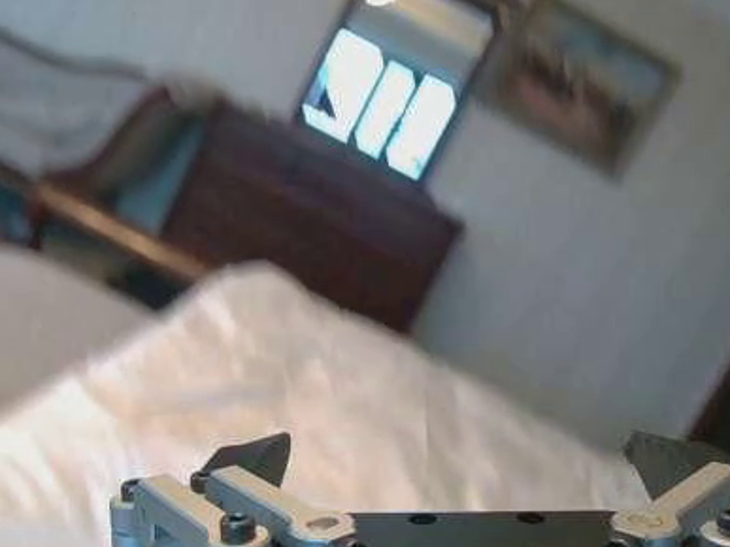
**Looking at this photo, what's the depth of the spot at (504, 327), in feet? Tell me briefly.**
12 feet from the camera.

**Is the spot at (621, 42) out past 25 feet from the camera? Answer yes or no.**
no

**Give the depth of the spot at (504, 172) relative to the camera. Answer in feet. Tell me briefly.**
12 feet from the camera.

**So how far away from us is the spot at (314, 255) in this picture, in feet? Tell me briefly.**
About 10 feet.

**does the spot at (636, 108) sit further than 5 feet away from the lens
Answer yes or no.**
yes

